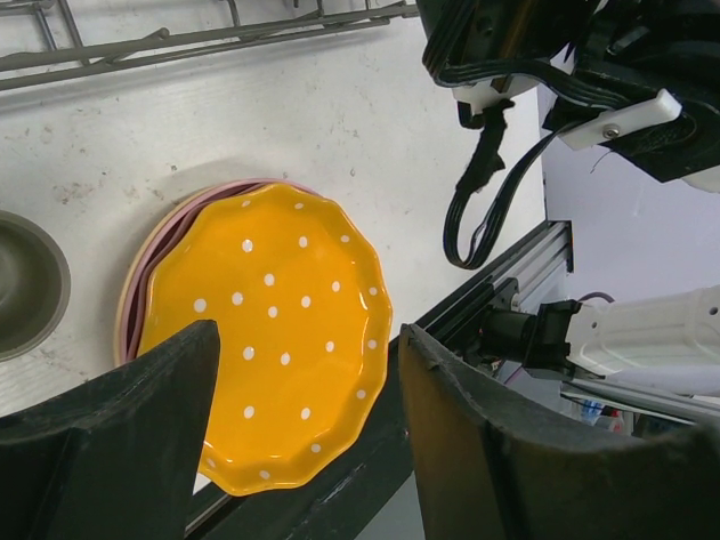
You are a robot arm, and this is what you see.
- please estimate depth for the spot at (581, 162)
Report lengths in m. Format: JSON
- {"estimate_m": 0.78}
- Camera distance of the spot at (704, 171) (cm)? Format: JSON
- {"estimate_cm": 20}
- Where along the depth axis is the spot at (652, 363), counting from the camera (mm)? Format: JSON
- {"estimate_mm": 434}
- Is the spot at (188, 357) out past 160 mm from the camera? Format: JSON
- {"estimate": false}
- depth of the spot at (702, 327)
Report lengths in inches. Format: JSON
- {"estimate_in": 15}
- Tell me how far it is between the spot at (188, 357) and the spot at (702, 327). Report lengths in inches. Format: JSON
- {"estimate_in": 15}
